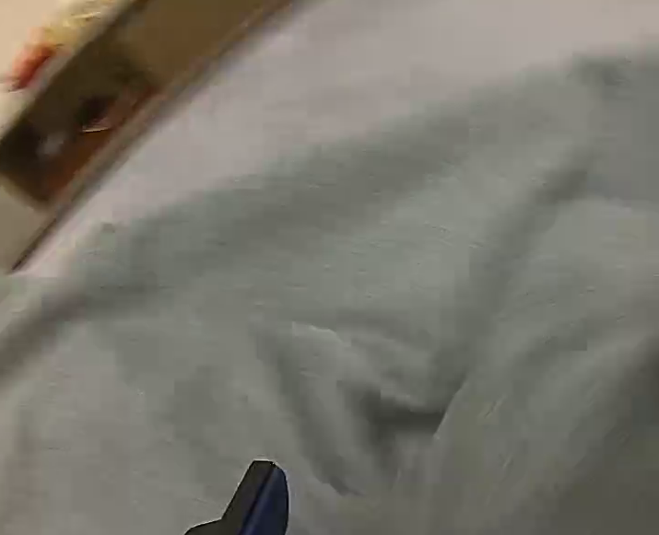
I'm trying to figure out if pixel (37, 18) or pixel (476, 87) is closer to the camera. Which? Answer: Pixel (476, 87)
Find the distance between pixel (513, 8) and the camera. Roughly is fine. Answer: Around 13 in
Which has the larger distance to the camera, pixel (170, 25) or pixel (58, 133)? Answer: Pixel (58, 133)
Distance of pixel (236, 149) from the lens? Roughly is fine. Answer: Around 16 in
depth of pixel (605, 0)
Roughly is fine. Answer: Around 11 in
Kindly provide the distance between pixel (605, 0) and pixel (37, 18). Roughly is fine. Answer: Around 66 in
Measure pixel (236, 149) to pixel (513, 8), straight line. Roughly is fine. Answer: Around 8 in
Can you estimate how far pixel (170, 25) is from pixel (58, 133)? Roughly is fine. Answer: Around 20 in
